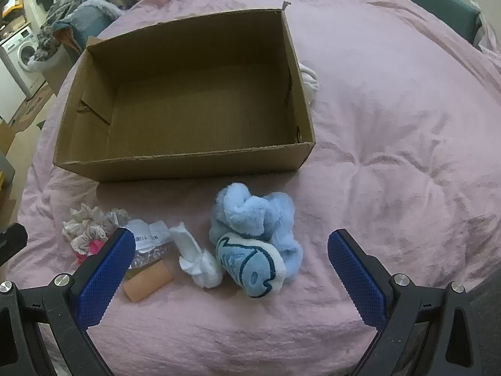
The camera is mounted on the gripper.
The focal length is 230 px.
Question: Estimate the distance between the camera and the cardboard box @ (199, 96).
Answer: 32.7 cm

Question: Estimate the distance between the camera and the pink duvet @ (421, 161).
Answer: 22.9 cm

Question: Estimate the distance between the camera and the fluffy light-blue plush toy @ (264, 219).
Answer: 18.0 cm

